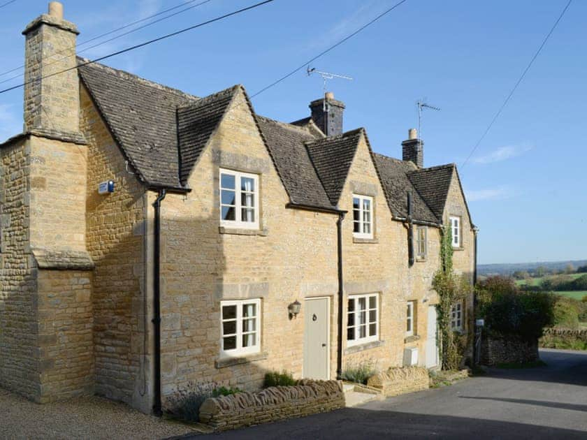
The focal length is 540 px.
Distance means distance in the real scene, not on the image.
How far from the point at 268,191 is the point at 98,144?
13.9ft

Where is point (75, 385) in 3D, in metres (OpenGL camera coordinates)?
(-4.85, -3.69, -11.97)

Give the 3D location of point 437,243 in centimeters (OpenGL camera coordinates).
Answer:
(584, -95, -2172)

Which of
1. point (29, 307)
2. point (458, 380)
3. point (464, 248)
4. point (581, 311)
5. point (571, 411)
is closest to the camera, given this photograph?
point (29, 307)

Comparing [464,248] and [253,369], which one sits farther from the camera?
[464,248]

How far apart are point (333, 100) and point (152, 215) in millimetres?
12032

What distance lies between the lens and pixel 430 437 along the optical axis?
10.8m

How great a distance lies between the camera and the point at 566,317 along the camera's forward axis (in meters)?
38.1

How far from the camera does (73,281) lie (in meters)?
12.2

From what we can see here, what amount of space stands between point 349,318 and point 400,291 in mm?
2997

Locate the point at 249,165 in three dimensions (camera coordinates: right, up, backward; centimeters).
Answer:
(-111, 137, -1338)

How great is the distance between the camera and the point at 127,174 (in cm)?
1180

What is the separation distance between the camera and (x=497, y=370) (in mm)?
24391

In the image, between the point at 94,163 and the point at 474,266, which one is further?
the point at 474,266

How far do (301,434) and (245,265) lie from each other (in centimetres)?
420

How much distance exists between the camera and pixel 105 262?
12.3 metres

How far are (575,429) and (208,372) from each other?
817 centimetres

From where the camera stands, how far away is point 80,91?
512 inches

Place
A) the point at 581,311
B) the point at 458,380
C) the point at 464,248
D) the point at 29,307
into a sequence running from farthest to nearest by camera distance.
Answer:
the point at 581,311 > the point at 464,248 > the point at 458,380 > the point at 29,307

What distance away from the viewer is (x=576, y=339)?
116 feet

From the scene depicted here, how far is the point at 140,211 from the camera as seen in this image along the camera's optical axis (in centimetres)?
1145

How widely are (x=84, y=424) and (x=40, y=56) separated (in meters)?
8.25

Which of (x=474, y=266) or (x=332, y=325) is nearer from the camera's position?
(x=332, y=325)
